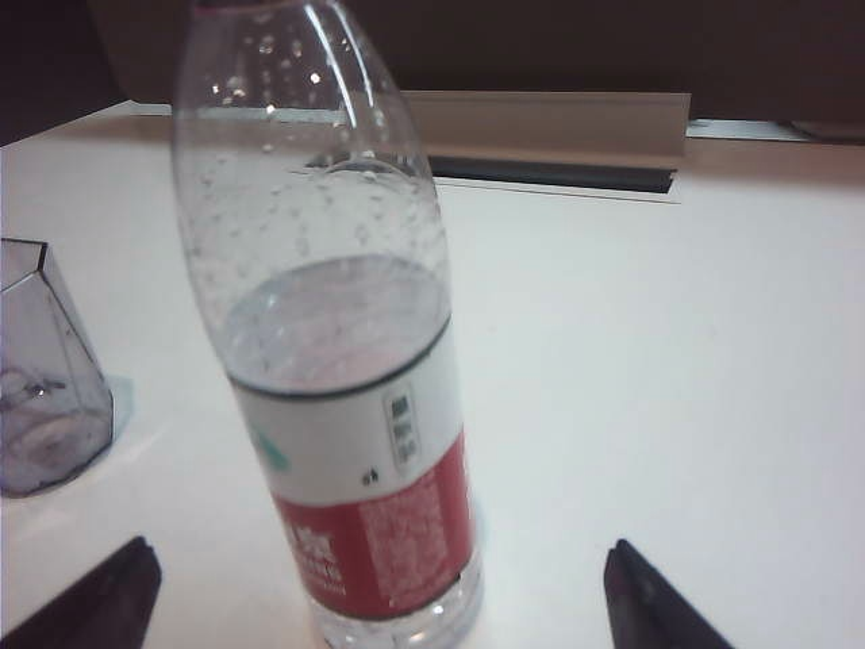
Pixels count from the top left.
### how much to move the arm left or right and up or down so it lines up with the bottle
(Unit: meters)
Needs 0.019 m left and 0.030 m up to point at the bottle.

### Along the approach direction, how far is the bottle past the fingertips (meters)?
0.059 m or so.

